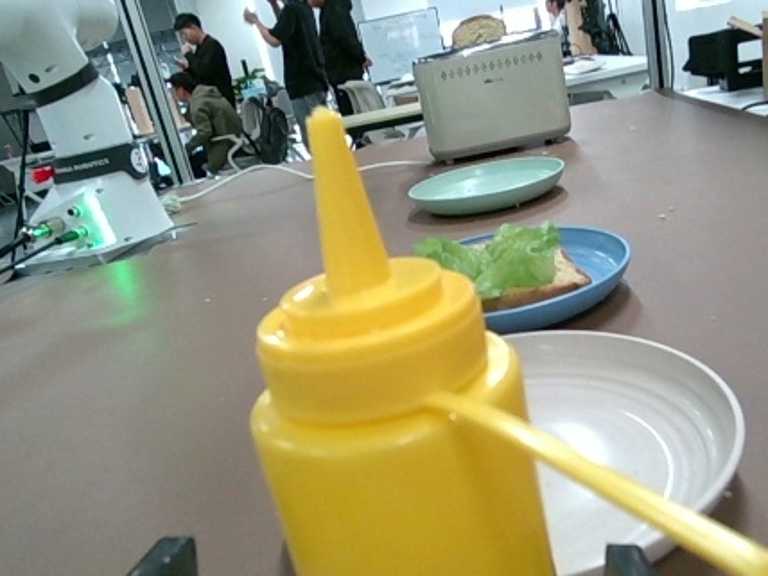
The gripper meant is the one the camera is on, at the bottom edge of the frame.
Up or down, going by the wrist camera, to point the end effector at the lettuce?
up
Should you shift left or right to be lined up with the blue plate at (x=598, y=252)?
right
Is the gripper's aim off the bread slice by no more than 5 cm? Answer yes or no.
no
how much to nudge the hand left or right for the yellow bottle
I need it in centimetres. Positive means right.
+0.4
